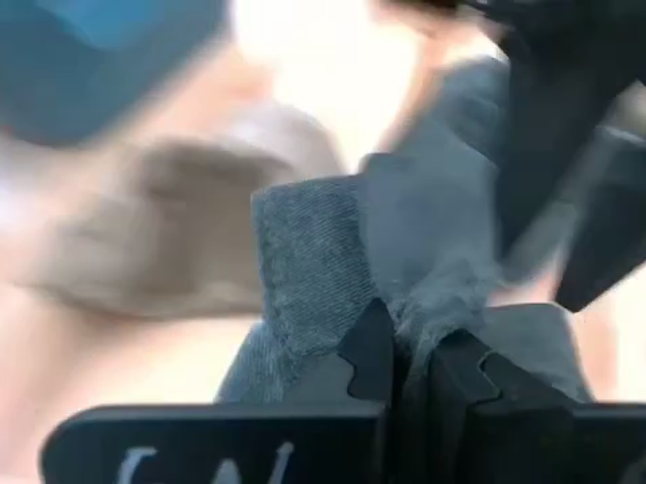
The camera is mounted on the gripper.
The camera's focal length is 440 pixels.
distance camera the surface at (54, 399)
(Unit: inches) Roughly is fine.
=> 10
For this photo, is the surface at (178, 389) or the surface at (298, 214) closer to the camera?
=> surface at (298, 214)
How far back from the lens is the surface at (395, 229) in inches? Roughly is fine.
=> 5
What's the camera depth reading for the surface at (302, 230) in inches? Roughly is fine.
=> 5
Guess how far the surface at (341, 250) is from the lens. (Unit: inches) Roughly is fine.
=> 5
Tell me the distance between the camera and the surface at (512, 144). (Unit: inches) Roughly is fine.
=> 5
Between the surface at (178, 389) and the surface at (302, 230), how far is it in inches? Roughly is fine.
=> 7
